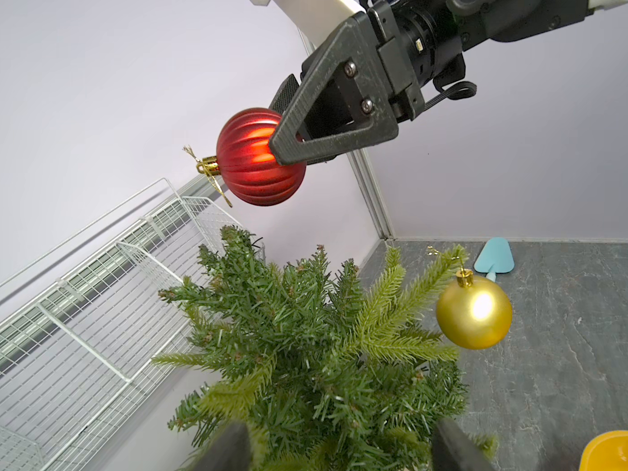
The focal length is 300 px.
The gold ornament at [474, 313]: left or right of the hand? right
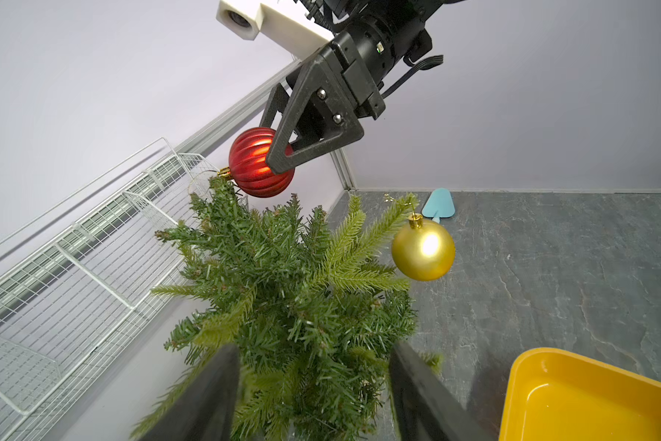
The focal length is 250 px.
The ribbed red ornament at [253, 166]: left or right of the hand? left
